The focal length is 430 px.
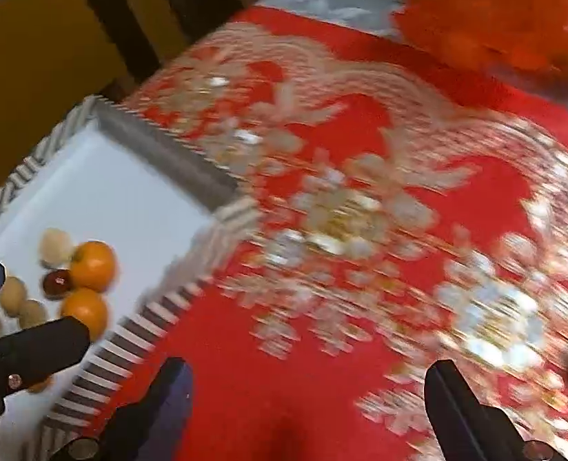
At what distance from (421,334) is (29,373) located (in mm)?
174

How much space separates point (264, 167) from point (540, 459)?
0.815 ft

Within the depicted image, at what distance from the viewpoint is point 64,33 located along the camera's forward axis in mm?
599

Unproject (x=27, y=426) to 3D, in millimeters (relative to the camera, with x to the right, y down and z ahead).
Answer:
(-176, 128, 225)

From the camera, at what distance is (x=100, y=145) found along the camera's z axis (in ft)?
1.171

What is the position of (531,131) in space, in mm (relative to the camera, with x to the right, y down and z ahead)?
(164, -69, 244)

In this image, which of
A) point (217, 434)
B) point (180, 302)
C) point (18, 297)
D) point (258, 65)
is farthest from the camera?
point (258, 65)

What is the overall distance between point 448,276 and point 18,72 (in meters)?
0.708

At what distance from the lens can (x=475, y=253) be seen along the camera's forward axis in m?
0.212

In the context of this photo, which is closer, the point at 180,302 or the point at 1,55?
the point at 180,302

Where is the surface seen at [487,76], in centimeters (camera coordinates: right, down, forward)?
(15.2, -11.9, 28.0)

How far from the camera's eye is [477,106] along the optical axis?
266mm

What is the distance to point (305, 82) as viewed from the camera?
1.069 ft

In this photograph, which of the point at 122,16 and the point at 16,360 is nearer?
the point at 16,360

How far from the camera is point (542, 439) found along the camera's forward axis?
0.152 metres

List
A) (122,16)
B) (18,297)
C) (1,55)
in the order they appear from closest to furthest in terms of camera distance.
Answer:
(18,297), (1,55), (122,16)

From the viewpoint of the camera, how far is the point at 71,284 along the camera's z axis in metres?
0.267

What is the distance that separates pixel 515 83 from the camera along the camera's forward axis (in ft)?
0.895

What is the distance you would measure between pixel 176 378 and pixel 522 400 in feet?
0.524

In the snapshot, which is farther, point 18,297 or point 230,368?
point 18,297

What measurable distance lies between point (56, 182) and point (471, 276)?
34.7 cm

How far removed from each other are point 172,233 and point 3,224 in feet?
0.644

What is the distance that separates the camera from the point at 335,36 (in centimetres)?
35.4
